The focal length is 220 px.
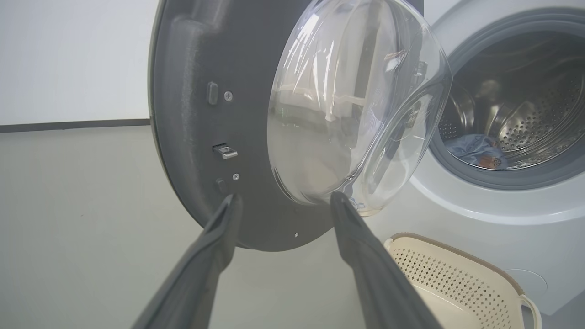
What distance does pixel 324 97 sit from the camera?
0.693ft

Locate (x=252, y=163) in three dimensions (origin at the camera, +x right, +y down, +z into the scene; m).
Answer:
(-0.040, 0.004, 0.224)

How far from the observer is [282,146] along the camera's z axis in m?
0.234

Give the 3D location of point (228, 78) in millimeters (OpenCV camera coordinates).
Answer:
(-50, -64, 176)

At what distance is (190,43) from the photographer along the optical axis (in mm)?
152

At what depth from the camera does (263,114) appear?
0.208 meters

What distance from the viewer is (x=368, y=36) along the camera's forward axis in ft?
0.706

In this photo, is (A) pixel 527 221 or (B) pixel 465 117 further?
(B) pixel 465 117

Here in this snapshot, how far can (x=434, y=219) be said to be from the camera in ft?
1.797

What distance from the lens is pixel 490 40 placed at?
38.0cm

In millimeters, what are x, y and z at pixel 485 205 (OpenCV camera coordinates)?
(434, 103, 492)

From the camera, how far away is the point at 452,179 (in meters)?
0.508

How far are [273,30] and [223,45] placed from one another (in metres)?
0.047

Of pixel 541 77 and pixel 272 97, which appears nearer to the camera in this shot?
pixel 272 97

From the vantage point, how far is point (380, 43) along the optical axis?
222mm

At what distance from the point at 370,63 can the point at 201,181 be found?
197mm

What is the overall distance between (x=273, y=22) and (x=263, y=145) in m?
0.109

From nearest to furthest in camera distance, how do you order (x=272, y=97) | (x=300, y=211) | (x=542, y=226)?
(x=272, y=97), (x=300, y=211), (x=542, y=226)

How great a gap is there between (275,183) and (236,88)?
0.112m

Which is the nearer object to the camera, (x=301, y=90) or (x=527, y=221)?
(x=301, y=90)

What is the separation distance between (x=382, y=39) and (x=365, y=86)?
0.048 meters

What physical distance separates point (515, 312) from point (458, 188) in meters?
0.269

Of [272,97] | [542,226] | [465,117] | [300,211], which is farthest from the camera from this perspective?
[465,117]
